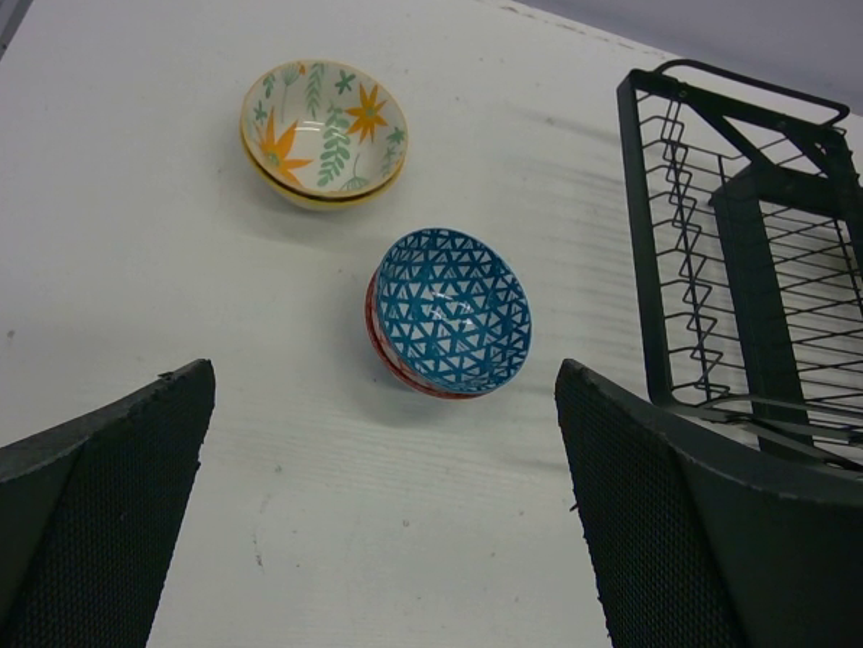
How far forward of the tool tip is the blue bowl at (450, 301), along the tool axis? 0.204 m.
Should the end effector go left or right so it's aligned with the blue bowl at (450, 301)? Confirmed: right.
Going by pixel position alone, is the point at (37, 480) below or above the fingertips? In the image, the point at (37, 480) is below the fingertips.
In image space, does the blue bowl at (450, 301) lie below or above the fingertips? The blue bowl at (450, 301) appears above the fingertips in the picture.
